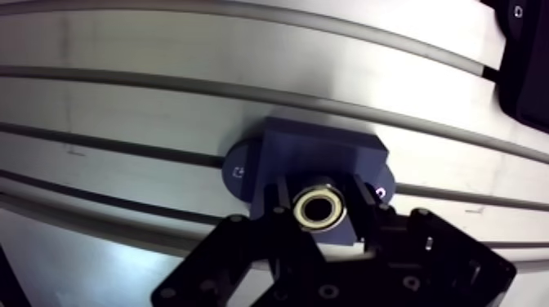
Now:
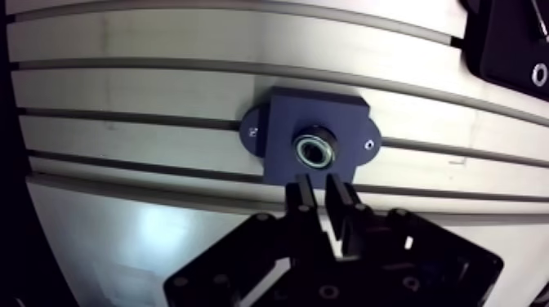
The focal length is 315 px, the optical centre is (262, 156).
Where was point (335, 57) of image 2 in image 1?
[348, 84]
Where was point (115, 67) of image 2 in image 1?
[76, 80]
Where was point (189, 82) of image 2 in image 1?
[163, 105]
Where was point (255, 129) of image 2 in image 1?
[242, 169]
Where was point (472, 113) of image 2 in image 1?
[498, 157]
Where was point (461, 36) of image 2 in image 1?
[497, 67]
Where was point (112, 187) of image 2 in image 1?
[74, 218]
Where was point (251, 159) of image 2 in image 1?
[234, 203]
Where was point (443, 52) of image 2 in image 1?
[473, 85]
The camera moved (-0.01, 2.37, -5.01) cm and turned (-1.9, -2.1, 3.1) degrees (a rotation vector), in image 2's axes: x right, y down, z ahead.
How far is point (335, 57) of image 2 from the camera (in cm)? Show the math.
Match in image 1: (348, 84)
Lens distortion: too large to triangulate
Depth ≈ 23.0 cm
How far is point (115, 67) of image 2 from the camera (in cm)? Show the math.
Match in image 1: (76, 80)
Lens distortion: too large to triangulate
Depth ≈ 24.0 cm
